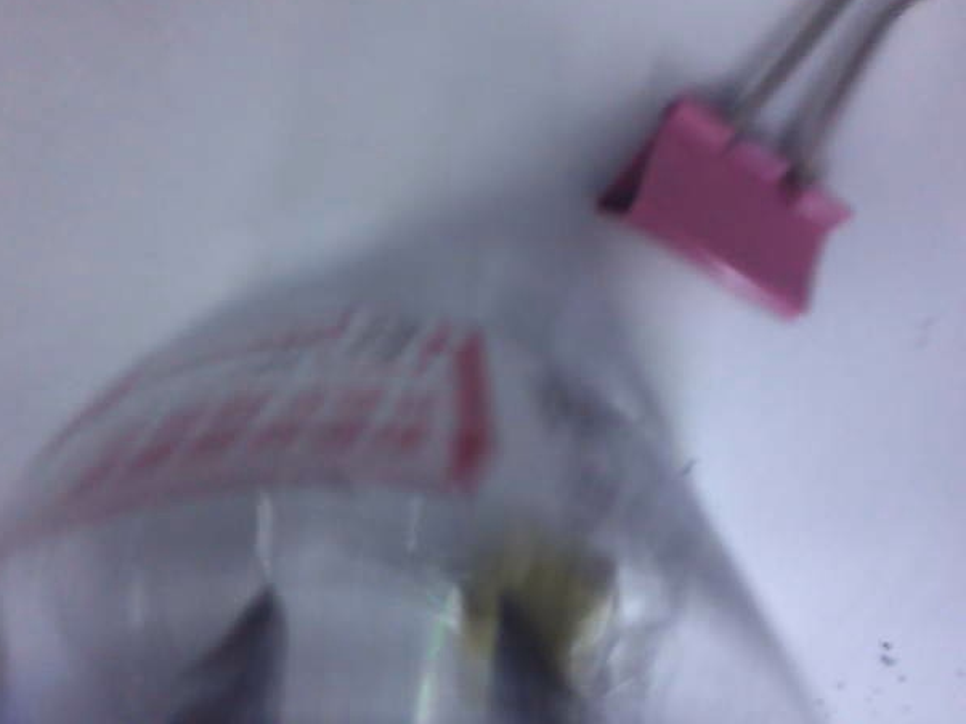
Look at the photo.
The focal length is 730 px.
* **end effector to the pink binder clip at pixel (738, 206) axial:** 0.020m
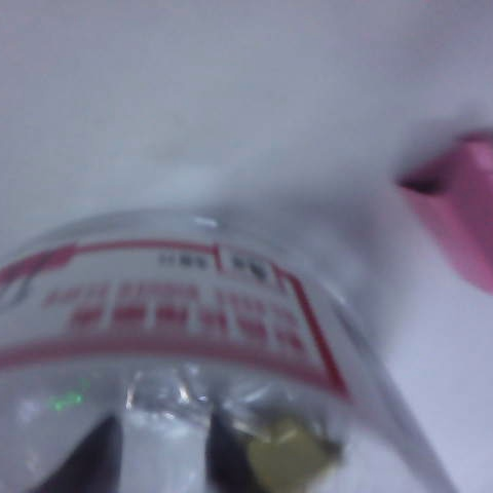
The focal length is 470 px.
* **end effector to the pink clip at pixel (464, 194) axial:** 0.014m
